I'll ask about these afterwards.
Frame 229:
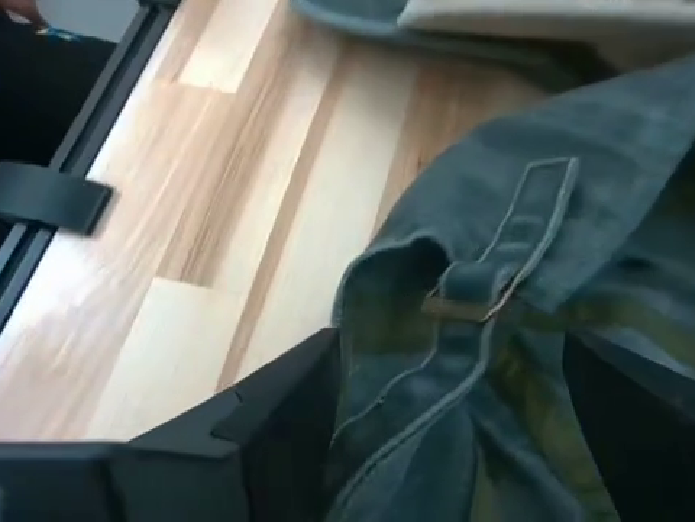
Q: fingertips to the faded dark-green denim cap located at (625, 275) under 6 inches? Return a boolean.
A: true
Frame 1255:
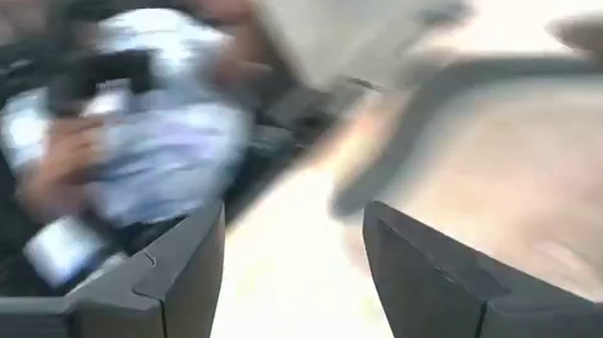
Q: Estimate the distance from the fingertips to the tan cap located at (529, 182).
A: 8.9 inches
